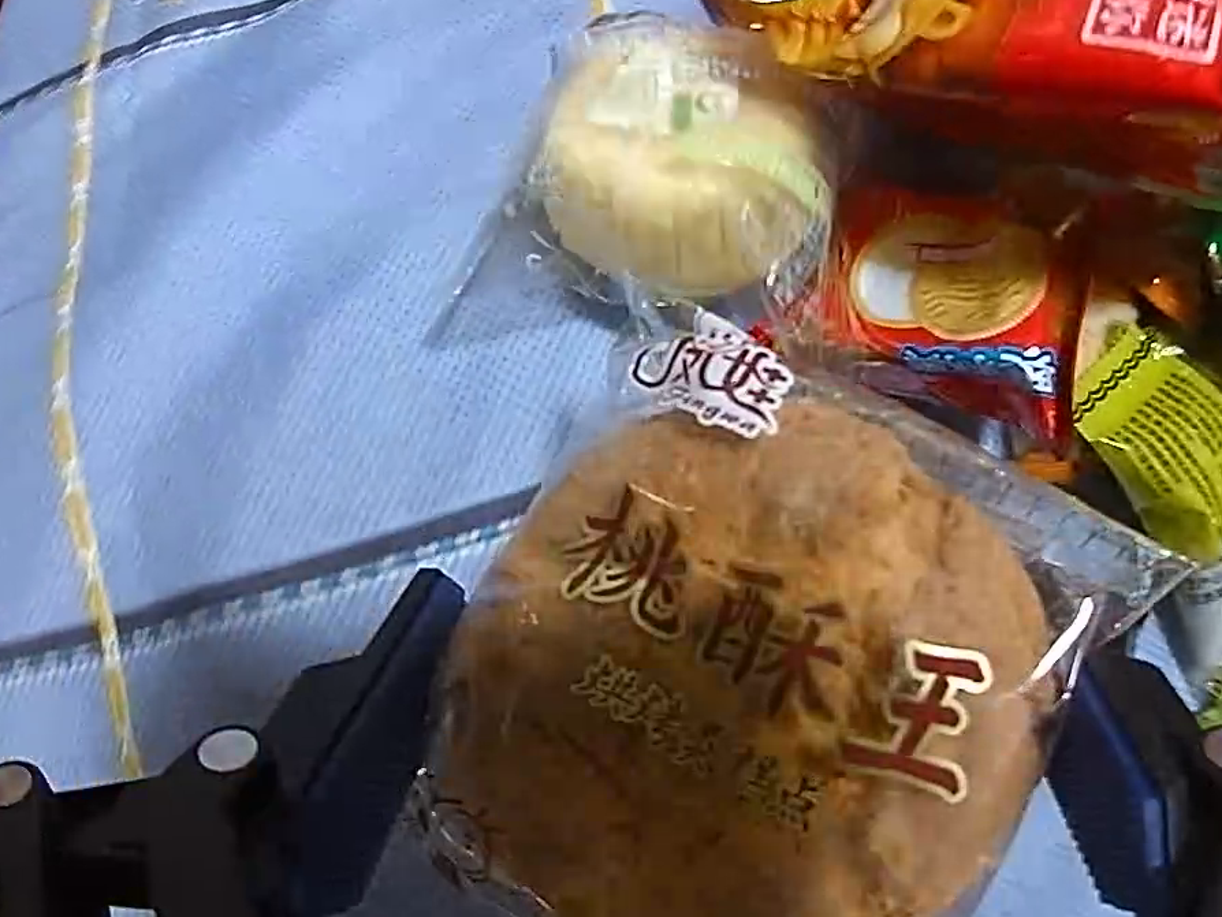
Suppose I mirror this picture across its vertical axis. Would the blue tabletop cloth at <260, 148> then appear on the left or right? Format: JSON
=> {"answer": "right"}
Poking the blue tabletop cloth at <260, 148> so it moves toward the image's vertical centre line: left or right side? Format: JSON
=> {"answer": "left"}
